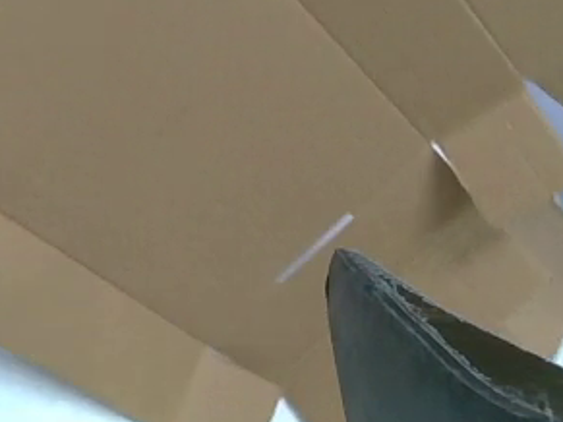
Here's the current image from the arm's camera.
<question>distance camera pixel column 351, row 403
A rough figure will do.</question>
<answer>5 inches</answer>
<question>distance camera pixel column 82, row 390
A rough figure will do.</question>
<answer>16 inches</answer>
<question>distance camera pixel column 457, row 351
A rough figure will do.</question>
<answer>4 inches</answer>
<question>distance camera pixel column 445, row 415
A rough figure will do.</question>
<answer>3 inches</answer>
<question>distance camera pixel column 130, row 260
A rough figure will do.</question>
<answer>16 inches</answer>
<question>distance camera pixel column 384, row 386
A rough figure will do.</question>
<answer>4 inches</answer>
